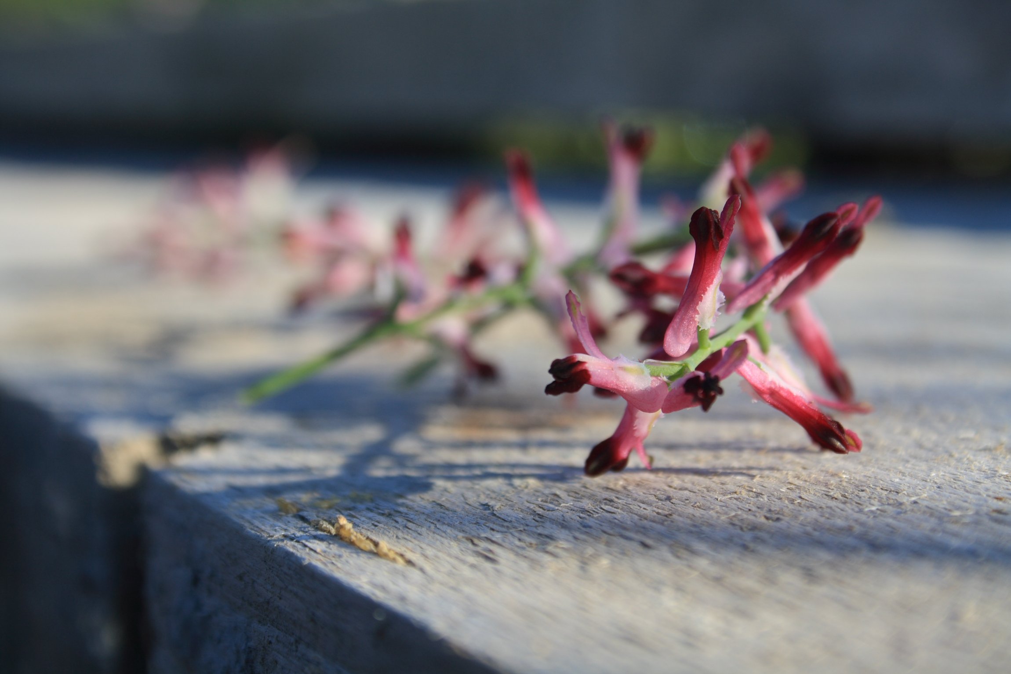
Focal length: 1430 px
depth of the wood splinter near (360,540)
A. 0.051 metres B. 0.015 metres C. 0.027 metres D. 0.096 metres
D.
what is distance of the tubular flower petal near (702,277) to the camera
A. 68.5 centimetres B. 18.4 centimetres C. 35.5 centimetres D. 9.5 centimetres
D.
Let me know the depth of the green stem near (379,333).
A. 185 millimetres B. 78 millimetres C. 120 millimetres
C.
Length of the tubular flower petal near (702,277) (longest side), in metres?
0.011 metres.
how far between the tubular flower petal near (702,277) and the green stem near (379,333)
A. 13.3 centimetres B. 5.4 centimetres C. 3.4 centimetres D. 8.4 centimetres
C.
